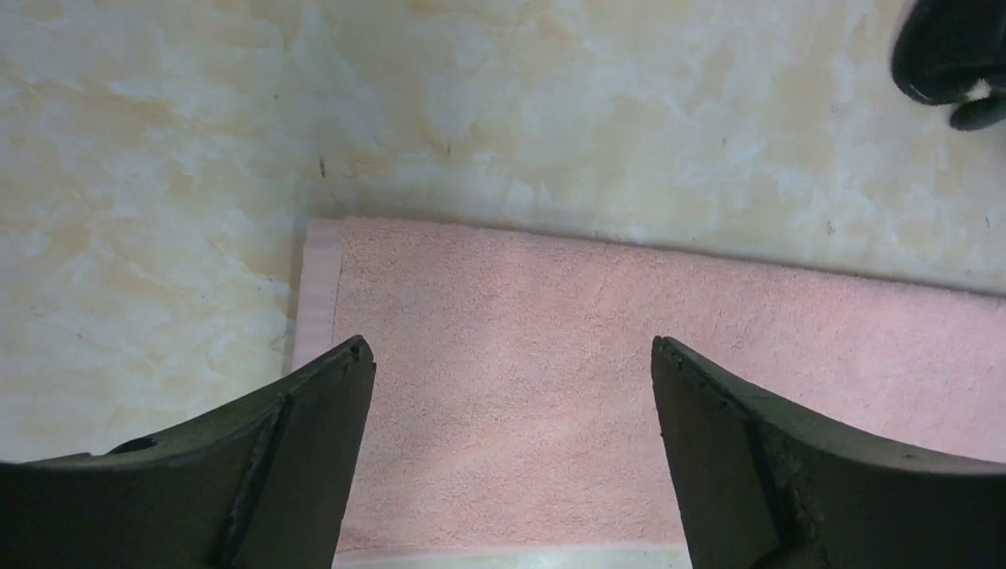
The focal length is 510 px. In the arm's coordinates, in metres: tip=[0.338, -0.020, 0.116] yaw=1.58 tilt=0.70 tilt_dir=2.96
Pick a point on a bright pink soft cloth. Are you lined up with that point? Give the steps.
Bright pink soft cloth: at (508, 320)
Spot straight below the gripper: (479, 288)
Error right in the image: about 0.015 m
Error up in the image: about -0.017 m
Image right, in the arm's axes = (cos(yaw), sin(yaw)) = (cos(1.58), sin(1.58)) = (-0.009, 1.000)
Image up, in the arm's axes = (-sin(yaw), cos(yaw)) = (-1.000, -0.009)
Move = error right * image right + error up * image up = 0.015 * (-0.009, 1.000) + (-0.017) * (-1.000, -0.009) = (0.017, 0.015) m
Goal = tip + move = (0.338, -0.020) + (0.017, 0.015) = (0.355, -0.005) m
Length of the move = sqrt(0.017^2 + 0.015^2) = 0.023 m
Lined up (within 0.02 m)? 0.023 >= 0.02, so no
